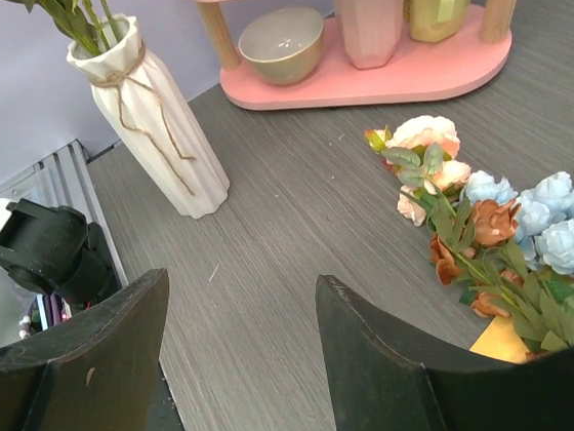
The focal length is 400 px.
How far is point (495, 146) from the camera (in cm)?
44.7
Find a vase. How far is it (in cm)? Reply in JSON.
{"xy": [137, 96], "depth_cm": 37.0}
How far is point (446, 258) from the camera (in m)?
0.326
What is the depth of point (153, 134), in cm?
40.1
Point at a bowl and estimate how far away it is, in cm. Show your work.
Location: (281, 43)
Endpoints: (254, 69), (321, 15)
Apparent size = √((321 - 254)² + (69 - 15)²) = 86 px
Physical size ≈ 11.0 cm
Depth = focal length × physical size / apparent size = 400 × 11.0 / 86 = 51.2 cm
